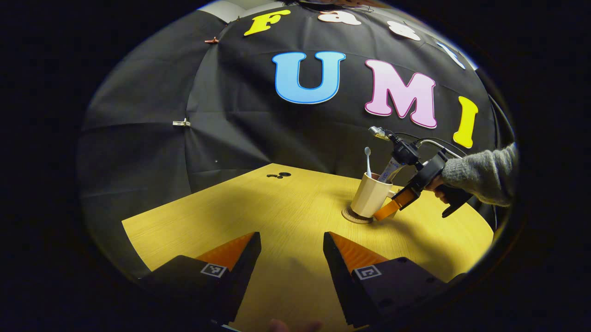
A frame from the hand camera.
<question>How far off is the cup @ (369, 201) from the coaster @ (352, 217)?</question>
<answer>6.9 cm</answer>
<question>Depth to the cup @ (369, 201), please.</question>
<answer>31.3 cm</answer>
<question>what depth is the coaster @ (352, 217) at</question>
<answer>34.0 cm</answer>
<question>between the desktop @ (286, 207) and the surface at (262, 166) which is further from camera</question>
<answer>the surface at (262, 166)</answer>
